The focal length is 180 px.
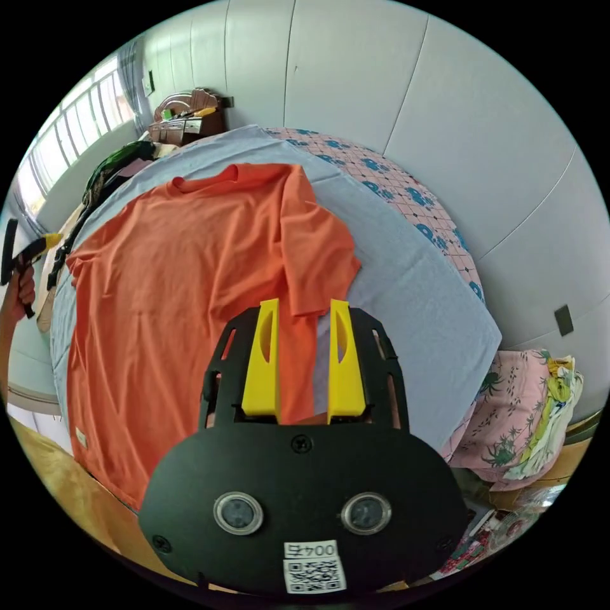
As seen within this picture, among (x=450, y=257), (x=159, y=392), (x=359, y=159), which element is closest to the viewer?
(x=159, y=392)

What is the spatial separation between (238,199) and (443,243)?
0.476 meters

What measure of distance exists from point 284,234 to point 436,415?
0.373m

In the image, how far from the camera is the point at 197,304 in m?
0.229

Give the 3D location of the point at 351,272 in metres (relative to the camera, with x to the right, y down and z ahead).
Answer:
(0.068, -0.056, 0.261)

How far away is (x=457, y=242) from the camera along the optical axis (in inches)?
13.59

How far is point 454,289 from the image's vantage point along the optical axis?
28.5 cm

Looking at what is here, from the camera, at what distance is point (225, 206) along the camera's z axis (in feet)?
0.995

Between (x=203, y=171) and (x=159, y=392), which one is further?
(x=203, y=171)

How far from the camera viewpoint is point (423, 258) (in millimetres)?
304

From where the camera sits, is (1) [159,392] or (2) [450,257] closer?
(1) [159,392]

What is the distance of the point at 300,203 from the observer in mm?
278

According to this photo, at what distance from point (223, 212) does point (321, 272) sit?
0.235 meters

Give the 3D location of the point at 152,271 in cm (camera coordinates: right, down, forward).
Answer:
(-27.3, -6.6, 24.0)

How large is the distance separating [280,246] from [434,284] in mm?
289

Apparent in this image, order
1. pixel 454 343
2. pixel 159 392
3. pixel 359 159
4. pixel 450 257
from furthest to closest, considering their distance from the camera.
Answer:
pixel 359 159, pixel 450 257, pixel 454 343, pixel 159 392

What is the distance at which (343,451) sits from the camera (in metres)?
0.042

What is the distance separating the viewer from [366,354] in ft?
0.259

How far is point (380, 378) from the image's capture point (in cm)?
6.9

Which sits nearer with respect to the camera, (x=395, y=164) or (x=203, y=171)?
(x=203, y=171)

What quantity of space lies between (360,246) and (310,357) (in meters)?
0.211

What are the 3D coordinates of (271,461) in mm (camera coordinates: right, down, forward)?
(-10, 44, 40)

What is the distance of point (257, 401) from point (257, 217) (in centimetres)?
31.6
